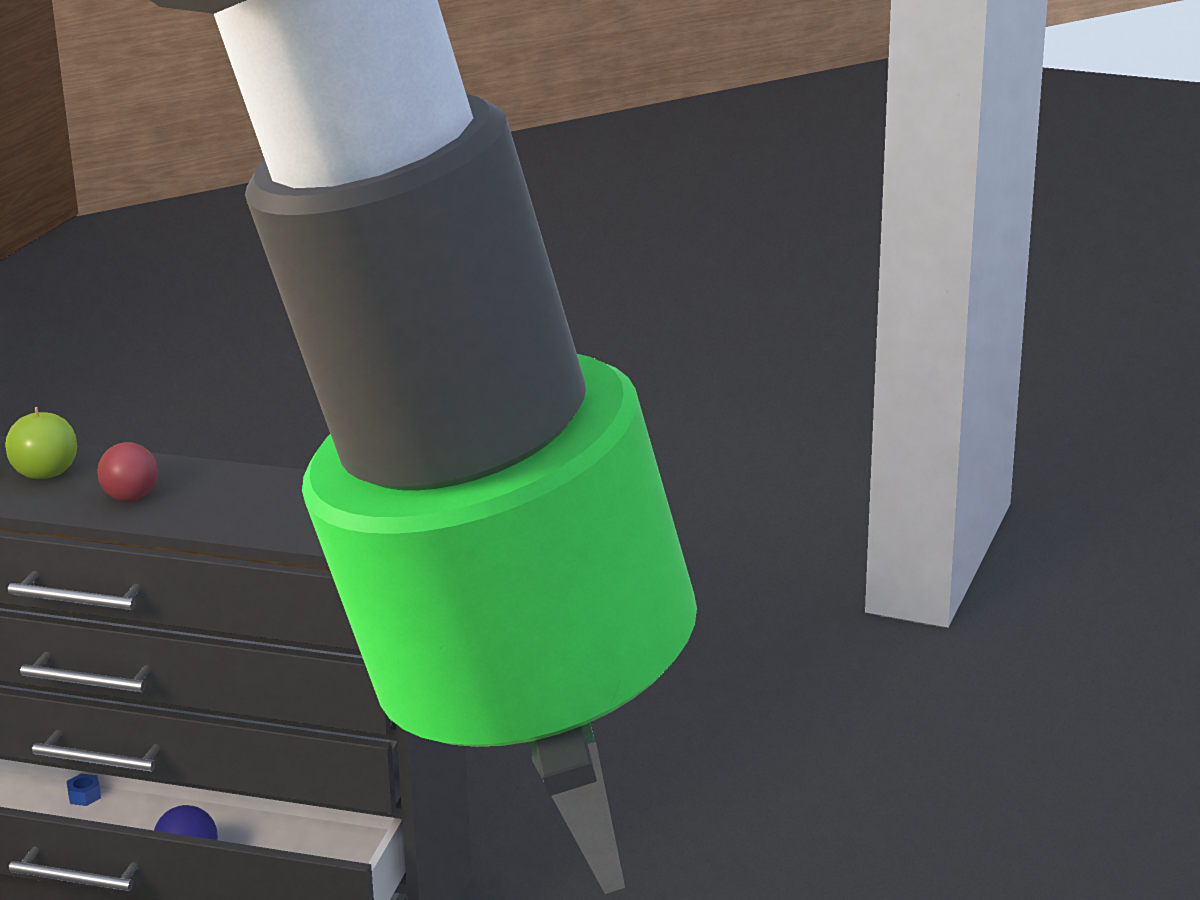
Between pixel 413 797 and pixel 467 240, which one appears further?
pixel 413 797

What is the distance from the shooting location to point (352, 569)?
51.5cm

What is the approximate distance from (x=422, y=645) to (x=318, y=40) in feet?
0.455

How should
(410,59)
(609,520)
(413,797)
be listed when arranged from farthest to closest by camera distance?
(413,797), (609,520), (410,59)

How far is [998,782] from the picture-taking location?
2.554 metres

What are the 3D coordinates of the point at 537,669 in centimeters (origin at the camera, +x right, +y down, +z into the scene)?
(-1.4, 5.0, 51.3)

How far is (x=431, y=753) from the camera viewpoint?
7.320 feet

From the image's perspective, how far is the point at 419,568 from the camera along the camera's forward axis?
50.2 centimetres

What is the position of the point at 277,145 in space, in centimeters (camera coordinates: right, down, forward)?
(-6.8, -6.4, 48.0)

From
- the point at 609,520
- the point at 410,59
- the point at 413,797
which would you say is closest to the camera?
the point at 410,59

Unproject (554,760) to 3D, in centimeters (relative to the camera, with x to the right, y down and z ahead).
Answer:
(-1.0, 7.0, 51.5)

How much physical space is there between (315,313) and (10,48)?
11.999 ft

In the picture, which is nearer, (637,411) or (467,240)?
(467,240)

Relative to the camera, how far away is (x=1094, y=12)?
5.305 metres

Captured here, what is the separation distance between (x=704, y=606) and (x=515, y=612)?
2.417 m

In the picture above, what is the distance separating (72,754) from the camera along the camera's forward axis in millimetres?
2214

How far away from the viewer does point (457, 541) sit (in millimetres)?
497

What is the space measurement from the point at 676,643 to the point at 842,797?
2.043 m

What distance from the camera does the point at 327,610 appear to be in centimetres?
210.1

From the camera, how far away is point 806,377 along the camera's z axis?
3536 mm

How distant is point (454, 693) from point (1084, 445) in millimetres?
2888

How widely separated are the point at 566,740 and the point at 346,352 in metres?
0.104
